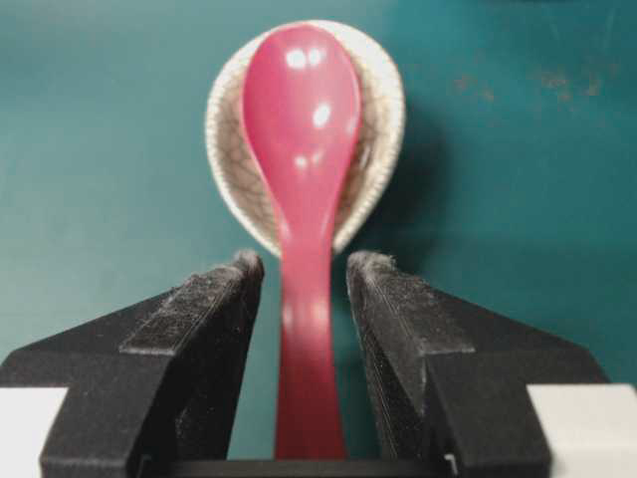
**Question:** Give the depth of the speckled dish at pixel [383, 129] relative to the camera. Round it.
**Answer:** 19 cm.

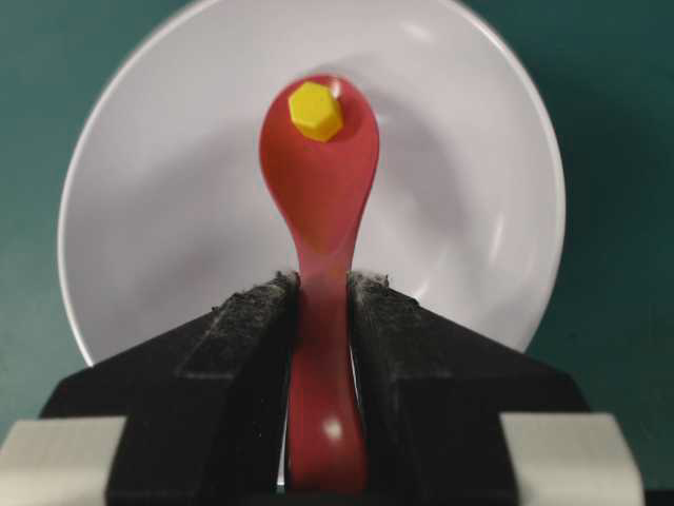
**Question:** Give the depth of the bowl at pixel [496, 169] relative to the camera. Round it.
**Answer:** 20 cm.

